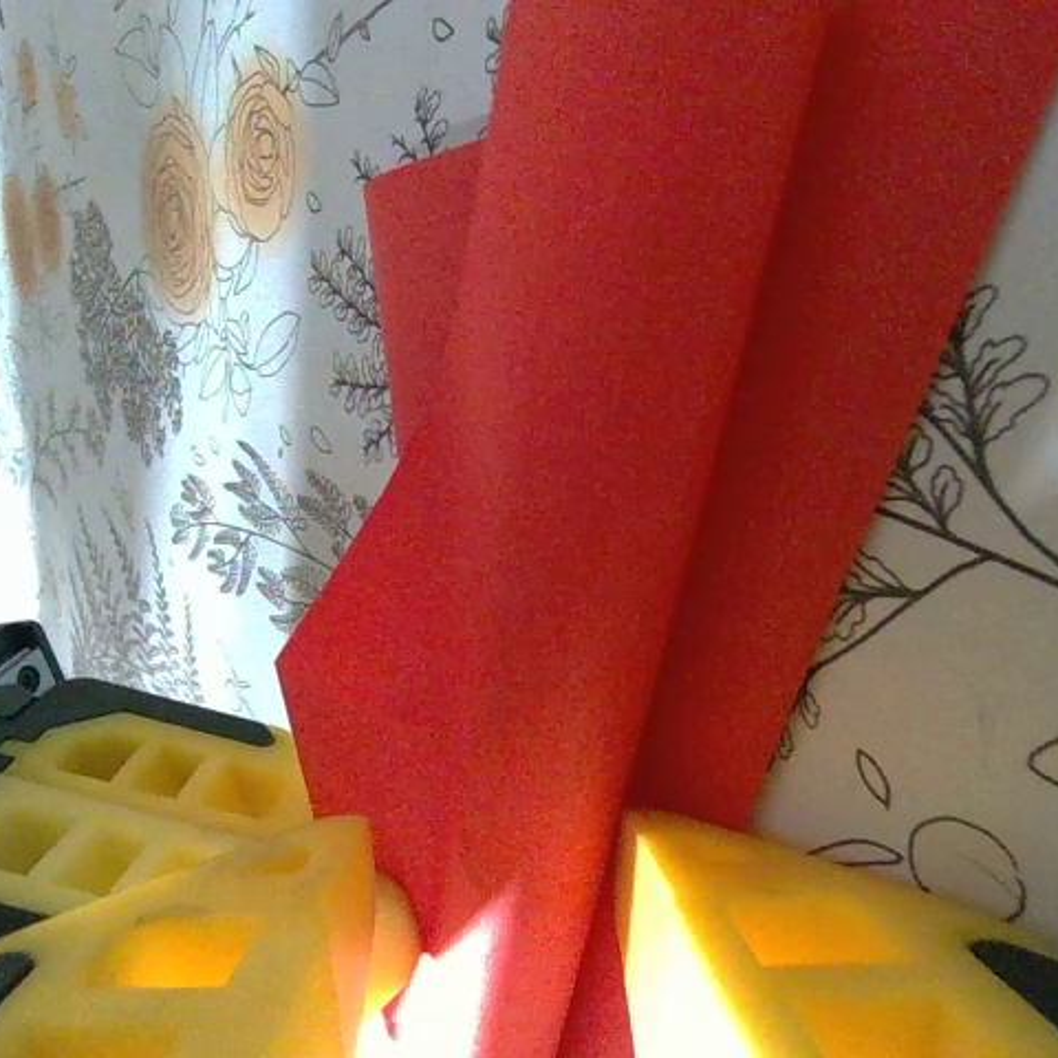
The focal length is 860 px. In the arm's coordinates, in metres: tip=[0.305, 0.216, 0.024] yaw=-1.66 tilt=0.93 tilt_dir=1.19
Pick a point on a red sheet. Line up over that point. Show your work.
Red sheet: pixel (492, 717)
Spot straight below the gripper: (497, 856)
Gap right in the image ≈ 0.001 m
Gap up in the image ≈ 0.017 m
Image right, in the arm's axes = (cos(yaw), sin(yaw)) = (cos(-1.66), sin(-1.66)) = (-0.089, -0.996)
Image up, in the arm's axes = (-sin(yaw), cos(yaw)) = (0.996, -0.089)
Move = gap right × image right + gap up × image up = 0.001 × (-0.089, -0.996) + 0.017 × (0.996, -0.089) = (0.017, -0.003) m
New position = tip + move = (0.305, 0.216) + (0.017, -0.003) = (0.322, 0.213) m
Distance to move = √(0.017² + (-0.003)²) = 0.017 m
Lined up before the move (within 0.02 m)? 0.017 < 0.02, so yes
